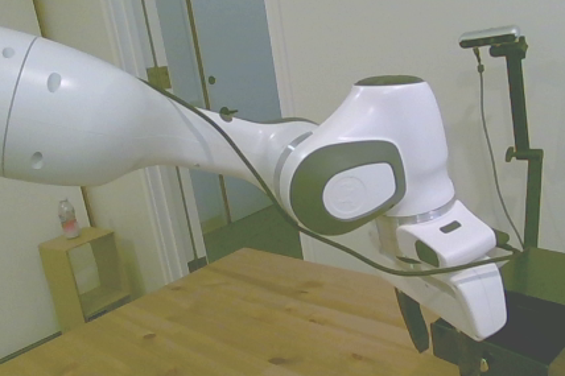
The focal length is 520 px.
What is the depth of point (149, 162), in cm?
48.0
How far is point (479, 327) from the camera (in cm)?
48.7
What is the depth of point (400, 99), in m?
0.47
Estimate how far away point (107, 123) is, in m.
0.38
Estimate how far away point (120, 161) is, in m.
0.41
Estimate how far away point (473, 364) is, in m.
0.56
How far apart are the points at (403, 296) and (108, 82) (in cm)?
41.0
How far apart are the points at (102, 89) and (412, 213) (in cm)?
29.3
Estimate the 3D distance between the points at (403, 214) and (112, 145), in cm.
26.9
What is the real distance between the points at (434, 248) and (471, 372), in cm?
17.4
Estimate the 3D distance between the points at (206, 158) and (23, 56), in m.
0.20
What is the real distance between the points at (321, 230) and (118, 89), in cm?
20.4
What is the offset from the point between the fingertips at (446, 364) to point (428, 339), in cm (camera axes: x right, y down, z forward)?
-1.5, -2.0, 3.3
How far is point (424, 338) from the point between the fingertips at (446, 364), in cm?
4.3
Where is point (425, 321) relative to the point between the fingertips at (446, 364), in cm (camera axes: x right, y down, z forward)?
-2.0, -4.5, 2.5
